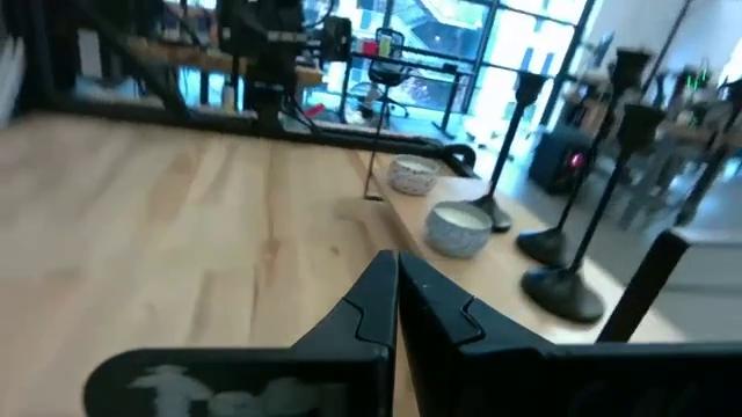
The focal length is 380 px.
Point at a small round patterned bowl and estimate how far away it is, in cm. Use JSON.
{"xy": [413, 169], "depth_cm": 46.9}
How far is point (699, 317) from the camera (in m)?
1.983
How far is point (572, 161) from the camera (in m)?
3.337
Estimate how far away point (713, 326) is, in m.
1.937
